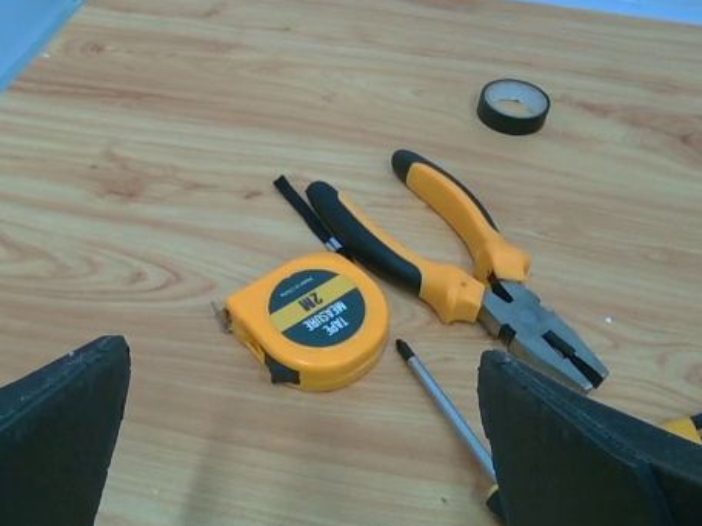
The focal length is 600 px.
How far forward of the tool tip is the screwdriver at x=424, y=377, along the tool axis in centimeters? Tell me briefly. Around 5.1 cm forward.
Need the left-right offset of the screwdriver at x=424, y=377 wrt the fingertips. [centimeters] Tell me briefly. 4.9 cm right, approximately.
